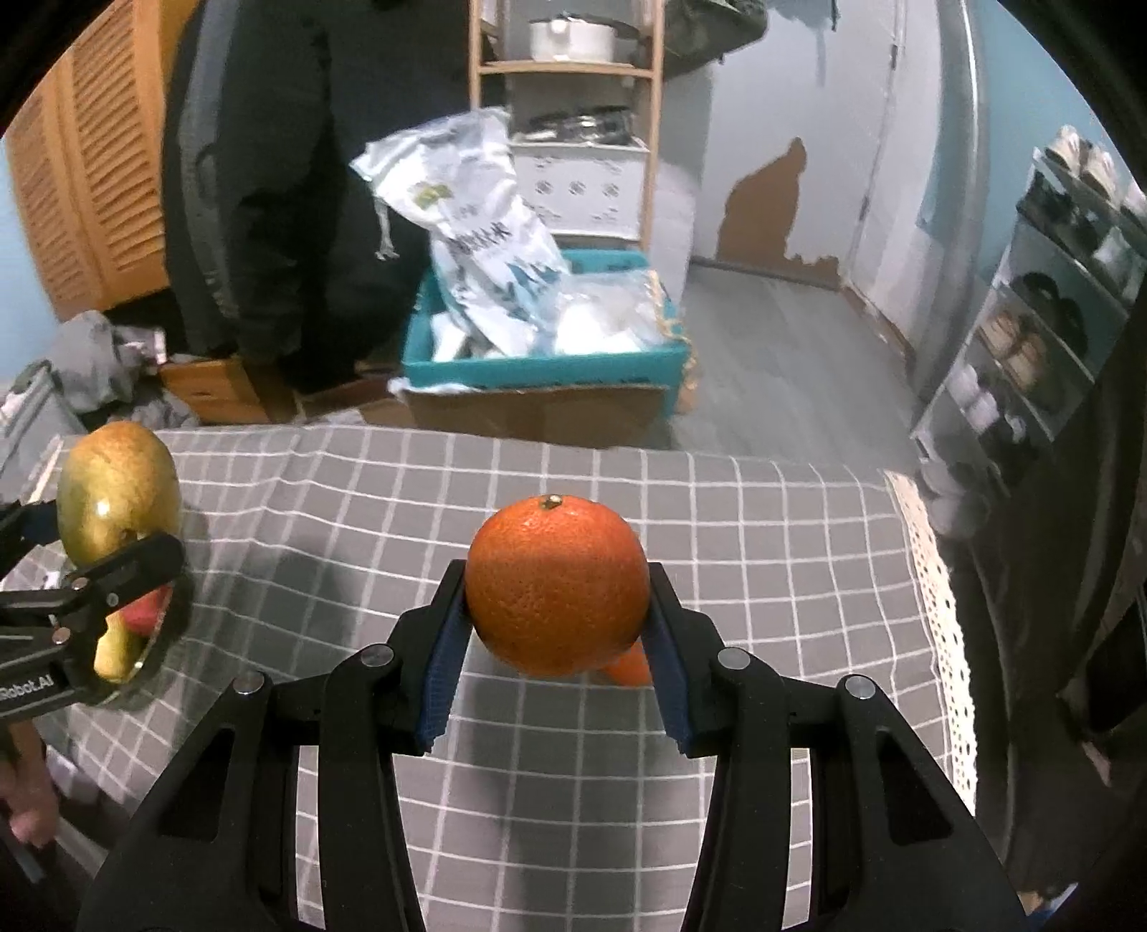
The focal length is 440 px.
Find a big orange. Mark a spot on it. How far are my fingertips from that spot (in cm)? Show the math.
Where the fingertips would meet: at (558, 586), depth ≈ 12.9 cm
Big orange: at (555, 571), depth ≈ 8.8 cm
Ahead = object depth − fingertip depth = 8.8 − 12.9 = -4.1 cm
Right of the fingertips ≈ -0.1 cm
Down from the fingertips ≈ -1.5 cm
Straight-line distance = √(ahead² + right² + down²) = √((-4.1)² + (-0.1)² + (-1.5)²) = 4.4 cm
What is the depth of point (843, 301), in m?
1.405
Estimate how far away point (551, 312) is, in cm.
53.6
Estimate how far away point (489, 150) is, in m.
0.488
